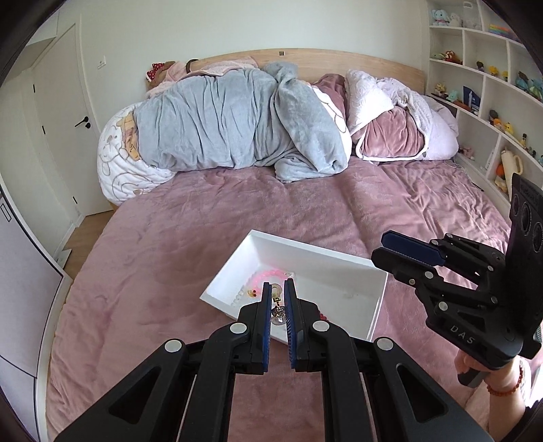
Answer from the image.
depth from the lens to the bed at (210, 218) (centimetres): 63.9
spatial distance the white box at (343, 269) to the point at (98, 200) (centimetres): 235.2
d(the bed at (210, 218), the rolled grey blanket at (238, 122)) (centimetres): 38.8
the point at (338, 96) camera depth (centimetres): 69.7
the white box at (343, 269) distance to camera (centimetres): 37.3
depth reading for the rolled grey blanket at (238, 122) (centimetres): 71.2
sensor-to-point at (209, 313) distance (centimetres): 42.1
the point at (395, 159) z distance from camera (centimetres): 80.7
